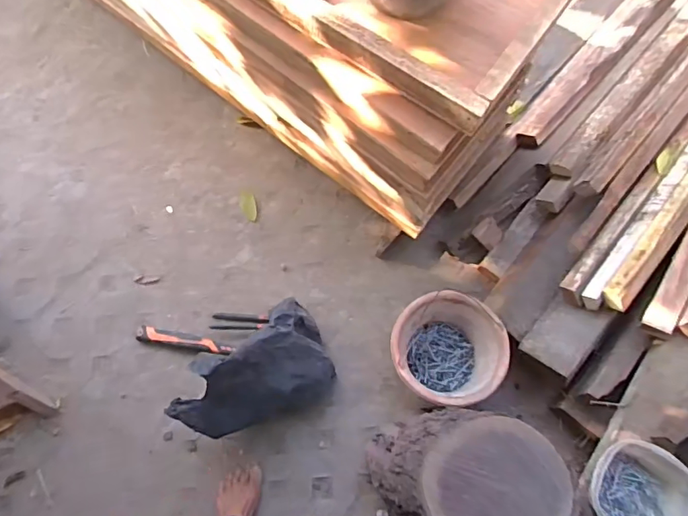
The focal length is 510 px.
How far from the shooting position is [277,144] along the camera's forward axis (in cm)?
143.4

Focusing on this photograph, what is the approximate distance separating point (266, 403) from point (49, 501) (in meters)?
0.589

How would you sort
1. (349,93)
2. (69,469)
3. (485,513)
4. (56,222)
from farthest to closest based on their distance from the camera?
(56,222) > (69,469) > (349,93) > (485,513)

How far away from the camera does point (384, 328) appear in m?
1.343

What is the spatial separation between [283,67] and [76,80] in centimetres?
80.2

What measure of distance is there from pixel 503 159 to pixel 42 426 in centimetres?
132.9

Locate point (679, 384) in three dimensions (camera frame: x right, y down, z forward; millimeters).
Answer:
(666, 252, 1028)

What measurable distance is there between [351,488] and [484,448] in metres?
0.437

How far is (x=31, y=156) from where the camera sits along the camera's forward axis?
54.56 inches

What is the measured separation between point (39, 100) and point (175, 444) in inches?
41.32

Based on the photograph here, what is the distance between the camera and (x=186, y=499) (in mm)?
1160

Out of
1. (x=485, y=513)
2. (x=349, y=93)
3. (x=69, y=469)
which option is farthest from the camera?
(x=69, y=469)

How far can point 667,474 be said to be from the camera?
93.8 centimetres

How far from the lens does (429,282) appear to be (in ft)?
4.671

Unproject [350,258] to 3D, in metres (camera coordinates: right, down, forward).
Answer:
(0.014, 0.003, 1.388)

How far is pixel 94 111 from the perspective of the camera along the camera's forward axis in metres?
1.451

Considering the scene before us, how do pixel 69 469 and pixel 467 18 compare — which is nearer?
pixel 467 18

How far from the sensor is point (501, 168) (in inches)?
53.65

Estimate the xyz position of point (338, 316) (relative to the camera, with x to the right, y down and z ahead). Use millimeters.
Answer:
(-19, 155, 1329)

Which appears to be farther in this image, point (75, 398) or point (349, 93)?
point (75, 398)

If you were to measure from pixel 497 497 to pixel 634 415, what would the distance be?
400 millimetres

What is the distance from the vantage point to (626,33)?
4.653 feet

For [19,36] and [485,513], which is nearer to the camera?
[485,513]
